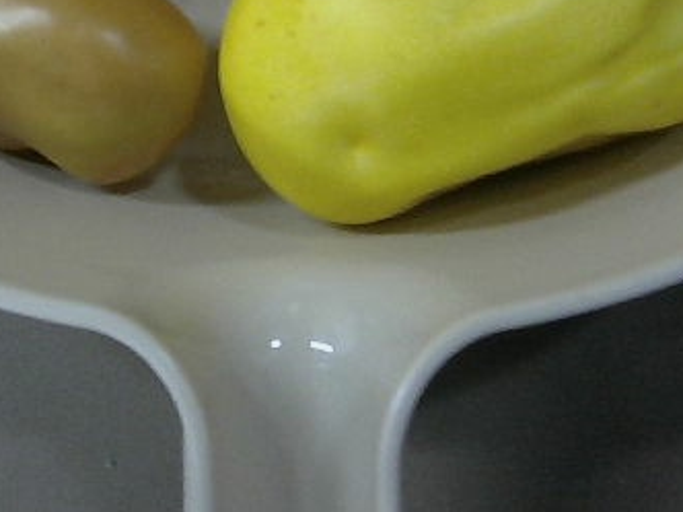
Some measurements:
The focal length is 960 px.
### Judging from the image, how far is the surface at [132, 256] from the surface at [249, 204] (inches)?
1.1 in

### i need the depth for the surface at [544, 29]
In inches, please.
5.5 in

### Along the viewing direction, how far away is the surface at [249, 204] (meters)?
0.170 m

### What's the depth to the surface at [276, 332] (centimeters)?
14.6 cm

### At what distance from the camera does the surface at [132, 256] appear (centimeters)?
15.2 cm

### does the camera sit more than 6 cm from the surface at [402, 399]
Yes

